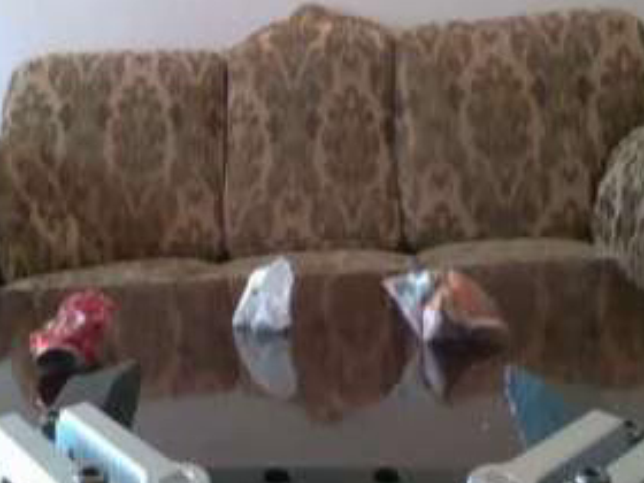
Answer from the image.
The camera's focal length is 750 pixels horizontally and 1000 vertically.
Quick one: depth of the spot at 127,185?
Answer:
2.29 m
Which is closer: the spot at 196,49, the spot at 477,346?
Answer:
the spot at 477,346
How far is the spot at 97,336 from me, looking through this camera?
Answer:
0.74 m
Can you estimate how far the spot at 97,336 is from the spot at 491,146?
Answer:
1.64 m
